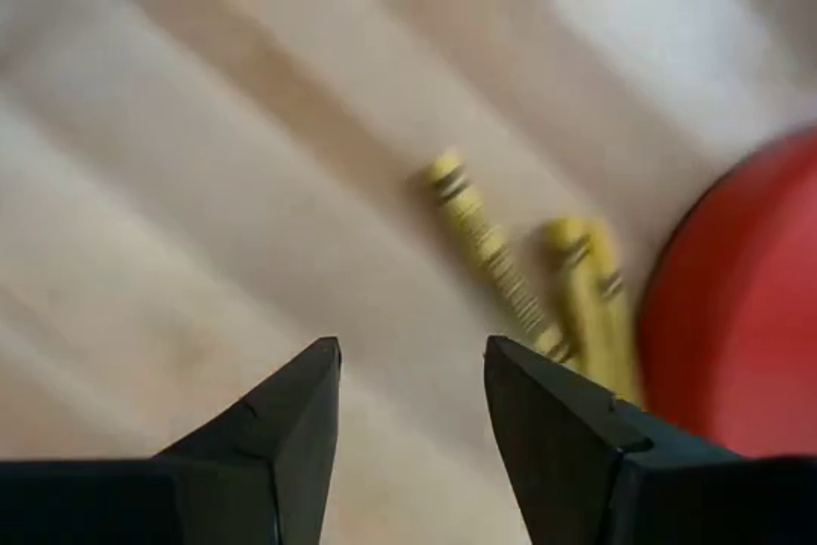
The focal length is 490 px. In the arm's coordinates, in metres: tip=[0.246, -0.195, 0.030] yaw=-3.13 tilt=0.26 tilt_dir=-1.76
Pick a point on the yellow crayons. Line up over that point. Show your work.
Yellow crayons: pixel (503, 273)
Going straight down, the gripper lands at: (399, 315)
Error right in the image ≈ 0.032 m
Error up in the image ≈ 0.013 m
Image right, in the arm's axes = (cos(yaw), sin(yaw)) = (cos(-3.13), sin(-3.13)) = (-1.000, -0.012)
Image up, in the arm's axes = (-sin(yaw), cos(yaw)) = (0.012, -1.000)
Move = error right · image right + error up · image up = 0.032 · (-1.000, -0.012) + 0.013 · (0.012, -1.000) = (-0.032, -0.013) m
New position = tip + move = (0.246, -0.195) + (-0.032, -0.013) = (0.214, -0.208) m
Distance to move = √((-0.032)² + (-0.013)²) = 0.035 m
Already lined up (within 0.02 m)? 0.035 ≥ 0.02, so no
